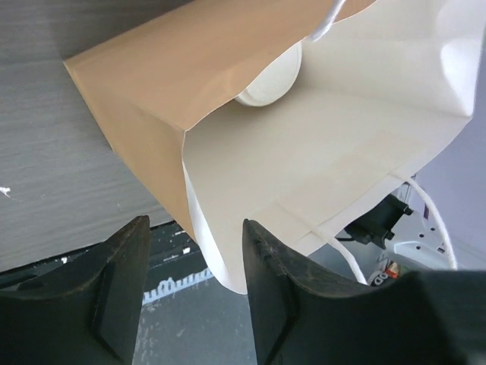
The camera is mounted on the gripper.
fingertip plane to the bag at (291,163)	4.1 inches
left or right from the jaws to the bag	right
